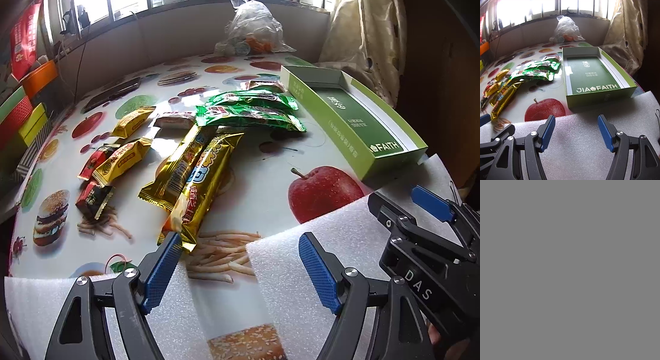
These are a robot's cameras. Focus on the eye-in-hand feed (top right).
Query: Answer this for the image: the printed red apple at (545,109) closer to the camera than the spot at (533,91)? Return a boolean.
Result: true
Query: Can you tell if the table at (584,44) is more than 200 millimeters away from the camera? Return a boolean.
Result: true
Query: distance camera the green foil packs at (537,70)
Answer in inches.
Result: 9.1 inches.
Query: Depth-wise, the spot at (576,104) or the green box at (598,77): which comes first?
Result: The spot at (576,104) is nearer the lens.
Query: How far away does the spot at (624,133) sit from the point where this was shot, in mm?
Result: Its depth is about 64 millimeters.
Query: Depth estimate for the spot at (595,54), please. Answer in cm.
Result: I'd say 32.4 centimeters.
